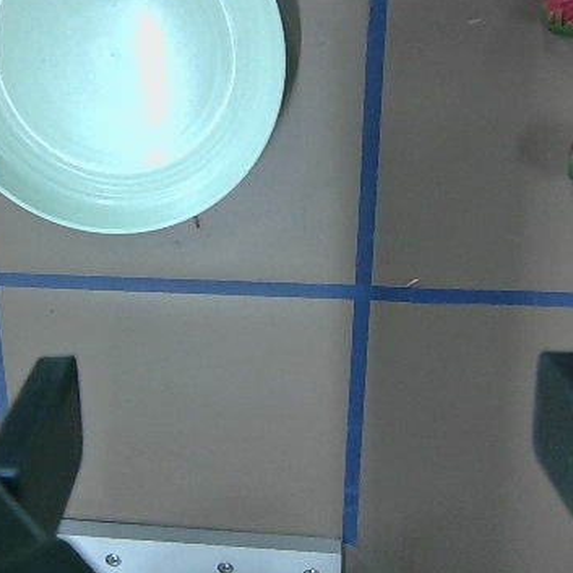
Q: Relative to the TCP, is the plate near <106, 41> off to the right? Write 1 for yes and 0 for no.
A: 0
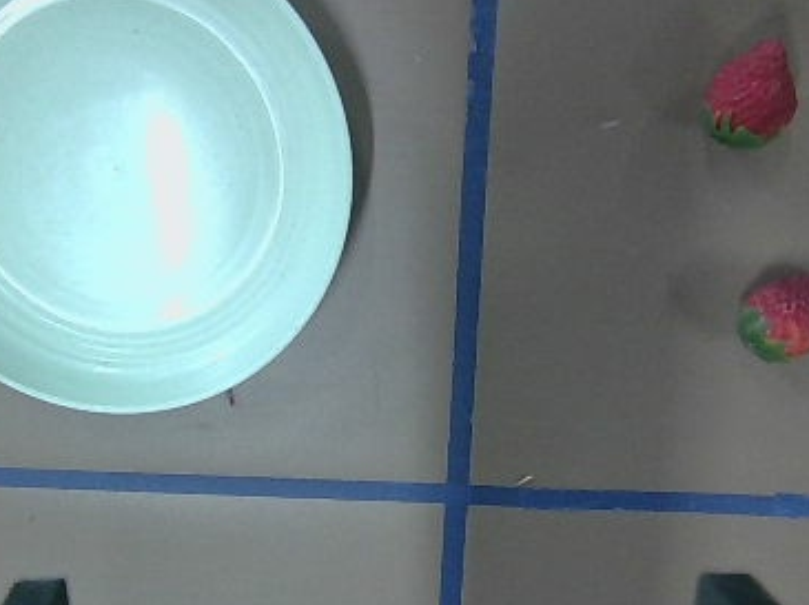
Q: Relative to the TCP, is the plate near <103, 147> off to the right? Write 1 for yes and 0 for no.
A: 0
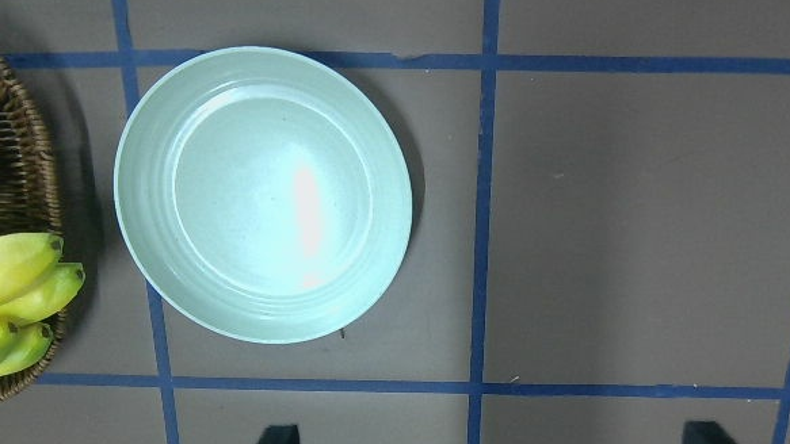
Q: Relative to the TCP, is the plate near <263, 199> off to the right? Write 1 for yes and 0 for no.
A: 0
